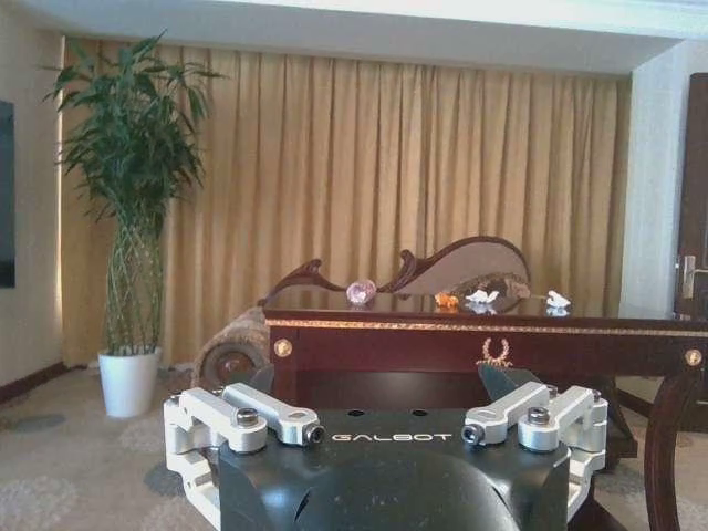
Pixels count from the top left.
(1) how far the surface at 81,162 from the surface at 360,227
A rough figure will do.
Solution: 1.8 m.
(2) how far the surface at 193,201 from the surface at 392,128
A rough figure will do.
Solution: 1.5 m.
(3) how far the surface at 405,283 from the surface at 559,129
A rough figure will do.
Solution: 1.8 m.
(4) What's the camera depth reading for the surface at 405,283? A rough figure will do.
Solution: 2.7 m.
(5) In this picture, how far from the camera is the surface at 360,227? A rough figure will do.
Solution: 3.2 m.
(6) Which is the closer of the two, the surface at 124,166 or the surface at 193,201?
Solution: The surface at 124,166.
(7) Relative to the camera, is the surface at 81,162 nearer than the surface at 392,128?
Solution: Yes.
